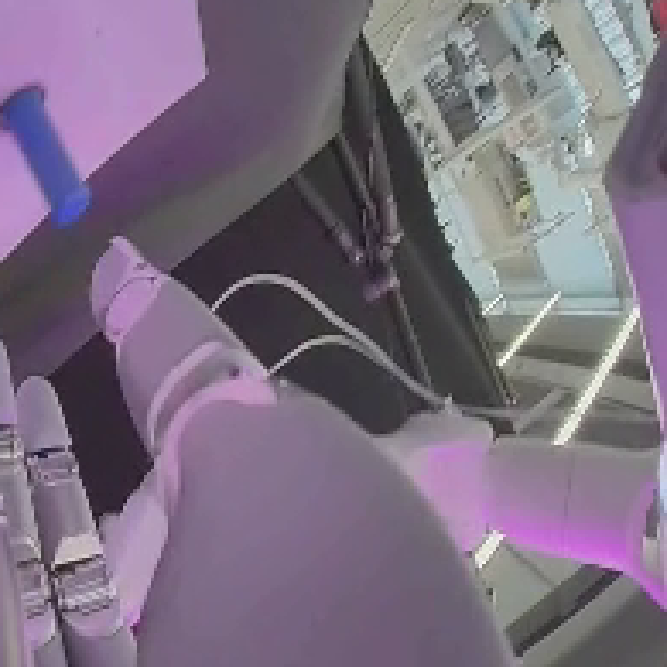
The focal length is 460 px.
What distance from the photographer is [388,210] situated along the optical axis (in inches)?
27.57

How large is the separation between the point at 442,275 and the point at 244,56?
1.411 m

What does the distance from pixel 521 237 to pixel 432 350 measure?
2.643m

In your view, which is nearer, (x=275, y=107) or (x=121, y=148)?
(x=121, y=148)

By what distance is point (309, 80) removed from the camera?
38.8 cm

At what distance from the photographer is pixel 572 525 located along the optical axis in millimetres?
401

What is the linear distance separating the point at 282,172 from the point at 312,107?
15.9 cm

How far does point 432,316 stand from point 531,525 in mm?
1114

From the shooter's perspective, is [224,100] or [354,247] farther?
[354,247]

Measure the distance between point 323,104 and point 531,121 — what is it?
3.166 m

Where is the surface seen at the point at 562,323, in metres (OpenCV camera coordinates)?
(2.317, -0.172, 4.615)

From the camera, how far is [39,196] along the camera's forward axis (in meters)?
0.212

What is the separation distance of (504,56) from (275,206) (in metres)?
2.931

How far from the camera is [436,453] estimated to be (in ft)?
1.501

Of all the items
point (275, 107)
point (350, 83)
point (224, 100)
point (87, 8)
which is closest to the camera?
point (87, 8)

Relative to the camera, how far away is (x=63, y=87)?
161mm

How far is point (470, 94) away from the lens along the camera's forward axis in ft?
10.699

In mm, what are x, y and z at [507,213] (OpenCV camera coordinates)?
(1402, -784, 3723)

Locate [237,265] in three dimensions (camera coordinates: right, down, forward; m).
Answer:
(-0.137, -0.082, 0.680)

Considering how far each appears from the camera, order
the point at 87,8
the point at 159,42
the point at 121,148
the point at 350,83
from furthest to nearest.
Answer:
1. the point at 350,83
2. the point at 121,148
3. the point at 159,42
4. the point at 87,8

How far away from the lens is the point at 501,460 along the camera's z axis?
0.458 m

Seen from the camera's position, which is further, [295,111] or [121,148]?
[295,111]

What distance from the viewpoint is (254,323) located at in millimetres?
700
